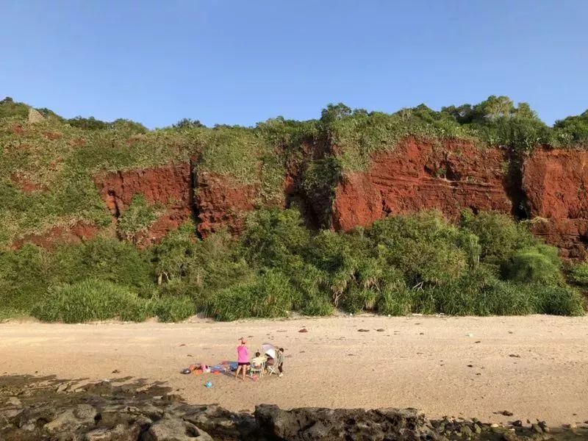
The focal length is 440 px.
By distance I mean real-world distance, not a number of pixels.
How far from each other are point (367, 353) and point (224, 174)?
16.3 m

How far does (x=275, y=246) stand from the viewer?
2148 cm

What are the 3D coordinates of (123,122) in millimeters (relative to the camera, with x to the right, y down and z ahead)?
(-12016, -6929, 30922)

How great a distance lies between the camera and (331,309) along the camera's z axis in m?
16.8

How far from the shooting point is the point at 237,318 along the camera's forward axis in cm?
1644

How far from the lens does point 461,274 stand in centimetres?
1752

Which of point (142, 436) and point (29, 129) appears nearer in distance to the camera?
point (142, 436)

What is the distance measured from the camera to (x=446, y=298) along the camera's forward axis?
642 inches

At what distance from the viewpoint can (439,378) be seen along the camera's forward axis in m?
8.72

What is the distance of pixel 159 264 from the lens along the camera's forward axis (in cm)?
2164

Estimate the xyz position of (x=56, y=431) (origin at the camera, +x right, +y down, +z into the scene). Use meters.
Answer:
(-3.69, 3.27, 6.79)

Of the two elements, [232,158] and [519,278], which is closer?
[519,278]

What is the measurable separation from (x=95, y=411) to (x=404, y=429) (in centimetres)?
503

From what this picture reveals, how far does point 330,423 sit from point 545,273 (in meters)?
14.4

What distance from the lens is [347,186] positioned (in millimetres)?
22594

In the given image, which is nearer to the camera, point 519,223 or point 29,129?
point 519,223

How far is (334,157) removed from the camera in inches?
915

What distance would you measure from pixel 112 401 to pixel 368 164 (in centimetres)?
1826

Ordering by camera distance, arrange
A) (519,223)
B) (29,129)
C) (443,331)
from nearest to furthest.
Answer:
(443,331) < (519,223) < (29,129)

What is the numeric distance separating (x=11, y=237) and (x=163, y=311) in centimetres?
1149

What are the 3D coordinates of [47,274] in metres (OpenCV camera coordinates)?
(-11.53, 2.53, 20.47)

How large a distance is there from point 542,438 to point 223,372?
631 cm

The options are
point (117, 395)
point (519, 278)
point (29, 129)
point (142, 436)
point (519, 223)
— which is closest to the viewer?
point (142, 436)
